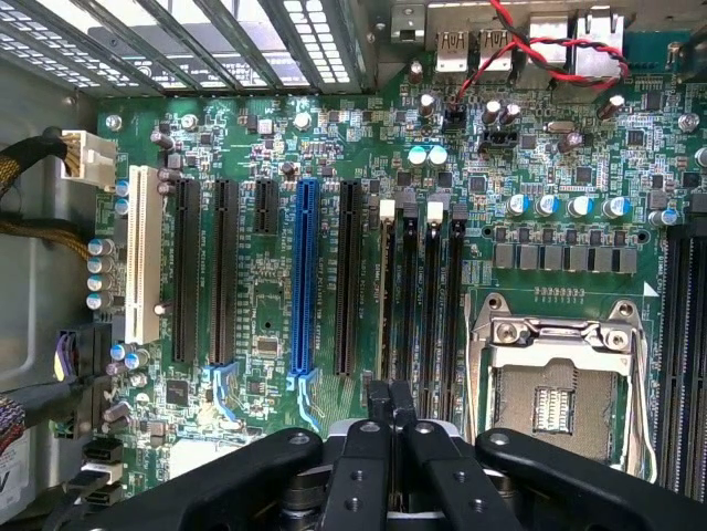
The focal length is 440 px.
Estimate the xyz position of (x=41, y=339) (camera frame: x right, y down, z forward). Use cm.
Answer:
(-14.7, 3.2, 20.3)

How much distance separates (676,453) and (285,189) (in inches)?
8.25

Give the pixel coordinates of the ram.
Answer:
[384,298]

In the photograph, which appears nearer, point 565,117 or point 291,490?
point 291,490

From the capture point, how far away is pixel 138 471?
225 mm

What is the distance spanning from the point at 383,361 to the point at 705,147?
16.7cm

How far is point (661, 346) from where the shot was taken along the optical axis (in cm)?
18.7

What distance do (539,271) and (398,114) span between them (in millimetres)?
96

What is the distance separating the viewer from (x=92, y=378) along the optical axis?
0.209 meters

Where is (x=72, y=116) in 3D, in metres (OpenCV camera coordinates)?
(-0.141, -0.077, 0.216)

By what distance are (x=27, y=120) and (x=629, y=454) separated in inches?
11.97

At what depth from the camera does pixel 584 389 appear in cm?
19.0

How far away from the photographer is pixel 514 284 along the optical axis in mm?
195

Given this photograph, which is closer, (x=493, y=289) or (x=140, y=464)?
(x=493, y=289)

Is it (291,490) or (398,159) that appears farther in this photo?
(398,159)

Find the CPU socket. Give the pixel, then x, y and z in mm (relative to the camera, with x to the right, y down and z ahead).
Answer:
(552, 387), at (89, 52, 192)

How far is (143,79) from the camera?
0.199 m

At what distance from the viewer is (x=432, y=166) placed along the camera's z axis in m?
0.199

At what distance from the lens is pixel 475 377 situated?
0.644 ft
